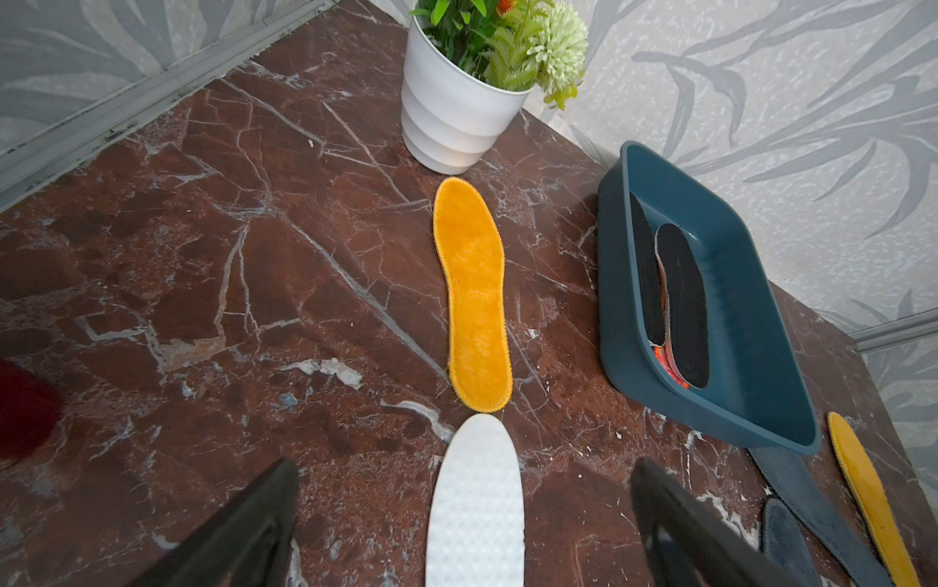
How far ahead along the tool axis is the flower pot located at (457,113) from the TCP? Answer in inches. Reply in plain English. About 10.7 inches along the axis.
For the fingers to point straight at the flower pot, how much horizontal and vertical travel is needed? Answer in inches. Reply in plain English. 0.3 inches left and 3.5 inches up, then it's aligned.
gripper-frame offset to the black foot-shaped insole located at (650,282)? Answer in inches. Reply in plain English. The fingertips will meet the black foot-shaped insole located at (650,282) after a gripper-frame move of 8.8 inches right, 3.3 inches down and 11.9 inches forward.
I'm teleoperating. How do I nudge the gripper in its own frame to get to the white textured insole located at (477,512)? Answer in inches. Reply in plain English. In the end effector's own frame, reaching the white textured insole located at (477,512) takes a move of 0.3 inches right, 5.8 inches down and 3.1 inches forward.
